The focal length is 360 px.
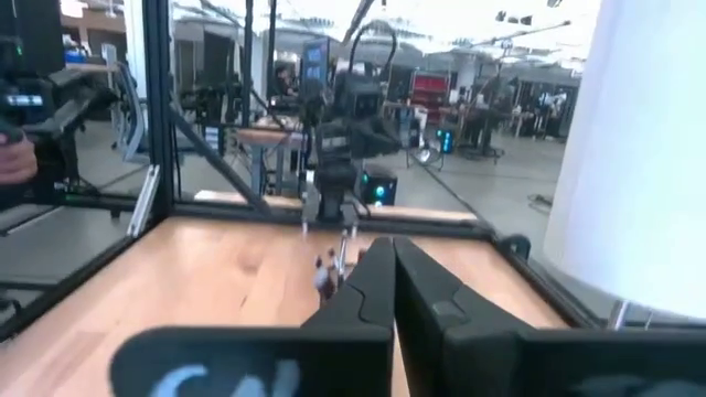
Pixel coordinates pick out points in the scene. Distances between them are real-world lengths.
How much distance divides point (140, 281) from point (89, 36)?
4.713m

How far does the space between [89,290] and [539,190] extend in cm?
535.4

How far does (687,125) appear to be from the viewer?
0.779 ft

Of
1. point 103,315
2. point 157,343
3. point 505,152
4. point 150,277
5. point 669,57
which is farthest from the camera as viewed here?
point 505,152

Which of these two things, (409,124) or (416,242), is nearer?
(409,124)

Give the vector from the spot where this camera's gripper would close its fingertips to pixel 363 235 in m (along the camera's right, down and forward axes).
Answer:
(0.017, 0.062, 0.678)

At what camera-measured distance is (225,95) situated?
233.2 centimetres

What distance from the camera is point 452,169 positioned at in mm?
5215

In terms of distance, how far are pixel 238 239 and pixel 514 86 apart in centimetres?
519.4

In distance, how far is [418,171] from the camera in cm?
516.4

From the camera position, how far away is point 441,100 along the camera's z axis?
4.971 meters

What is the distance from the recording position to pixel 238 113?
2458 millimetres

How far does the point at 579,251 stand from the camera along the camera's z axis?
30.0 cm

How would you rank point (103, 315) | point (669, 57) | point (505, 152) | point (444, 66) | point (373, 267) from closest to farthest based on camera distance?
point (373, 267) → point (669, 57) → point (103, 315) → point (444, 66) → point (505, 152)

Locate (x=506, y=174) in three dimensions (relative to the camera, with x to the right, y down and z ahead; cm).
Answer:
(226.2, -34.4, 518.3)

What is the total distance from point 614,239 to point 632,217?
0.021 metres

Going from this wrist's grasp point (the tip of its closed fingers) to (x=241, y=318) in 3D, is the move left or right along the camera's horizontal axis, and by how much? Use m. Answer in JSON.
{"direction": "left", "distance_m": 0.157}

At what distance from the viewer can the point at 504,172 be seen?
5.223 meters

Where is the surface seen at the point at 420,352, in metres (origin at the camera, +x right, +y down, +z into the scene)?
(0.014, 0.030, 0.070)

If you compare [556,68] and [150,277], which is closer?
[150,277]

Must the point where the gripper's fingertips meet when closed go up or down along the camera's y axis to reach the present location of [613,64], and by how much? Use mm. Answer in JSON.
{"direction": "up", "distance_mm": 121}

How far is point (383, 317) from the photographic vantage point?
6.3 centimetres

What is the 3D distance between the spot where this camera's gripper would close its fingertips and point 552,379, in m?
0.074

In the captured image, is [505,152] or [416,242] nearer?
[416,242]

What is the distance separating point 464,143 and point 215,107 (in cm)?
392.6

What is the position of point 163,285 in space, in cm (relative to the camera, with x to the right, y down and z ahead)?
(-27.8, 12.9, 53.1)

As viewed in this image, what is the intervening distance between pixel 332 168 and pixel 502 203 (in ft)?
13.781
